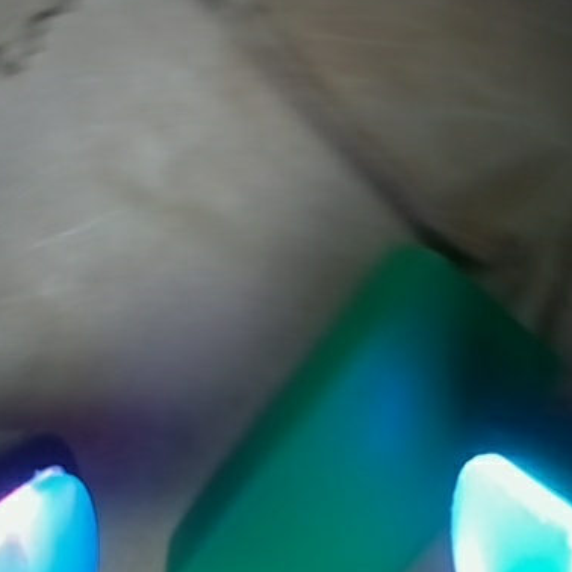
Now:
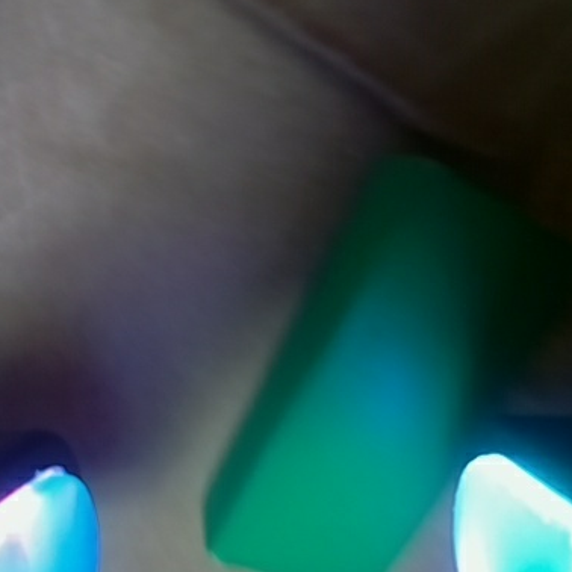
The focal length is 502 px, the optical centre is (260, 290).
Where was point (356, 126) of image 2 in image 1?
[376, 216]
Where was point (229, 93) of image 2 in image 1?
[275, 168]
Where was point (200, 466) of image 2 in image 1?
[176, 500]
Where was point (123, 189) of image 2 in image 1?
[168, 229]
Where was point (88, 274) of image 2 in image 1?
[120, 295]
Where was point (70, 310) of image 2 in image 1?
[96, 324]
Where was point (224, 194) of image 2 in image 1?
[254, 251]
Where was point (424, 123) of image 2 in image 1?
[435, 225]
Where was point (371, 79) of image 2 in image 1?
[396, 180]
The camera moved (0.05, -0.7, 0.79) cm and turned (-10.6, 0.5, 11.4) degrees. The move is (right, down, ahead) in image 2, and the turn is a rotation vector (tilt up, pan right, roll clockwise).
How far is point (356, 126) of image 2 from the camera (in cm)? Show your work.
In image 1: (376, 216)
Lens distortion: small
Without the rotation = (376, 216) rotated by (10.6, -0.5, -11.4) degrees = (350, 96)
Parallax in y = 96 - 126 = -30 px
Pixels from centre = 96 - 290 = -194 px
Depth = (focal length * move down - pixels from centre * move ahead) / parallax = (502 * (-0.7) - (-194) * 0.79) / (-30) = (-351.4 - (-153.26)) / (-30) = -198.14 / (-30) = 6.6 cm
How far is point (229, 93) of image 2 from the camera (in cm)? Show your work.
In image 1: (275, 168)
Lens distortion: small
Without the rotation = (275, 168) rotated by (10.6, -0.5, -11.4) degrees = (236, 64)
Parallax in y = 64 - 93 = -29 px
Pixels from centre = 64 - 290 = -226 px
Depth = (focal length * move down - pixels from centre * move ahead) / parallax = (502 * (-0.7) - (-226) * 0.79) / (-29) = (-351.4 - (-178.54)) / (-29) = -172.86 / (-29) = 6.0 cm
